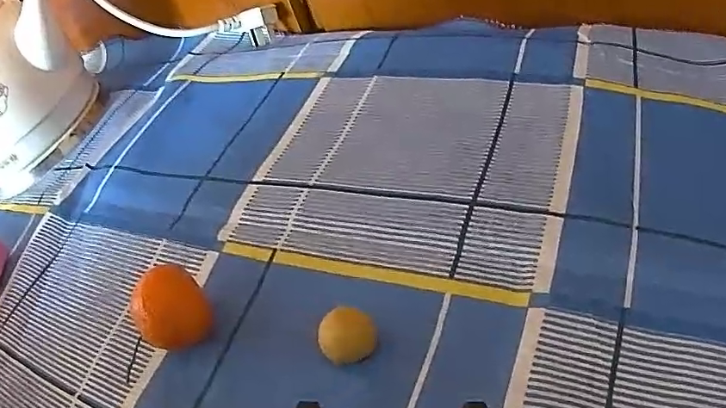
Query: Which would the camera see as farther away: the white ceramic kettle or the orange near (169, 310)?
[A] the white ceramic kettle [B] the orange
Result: [A]
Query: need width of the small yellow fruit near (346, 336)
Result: 0.024 m
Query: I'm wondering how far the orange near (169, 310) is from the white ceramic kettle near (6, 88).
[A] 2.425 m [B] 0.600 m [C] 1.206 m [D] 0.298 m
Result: [D]
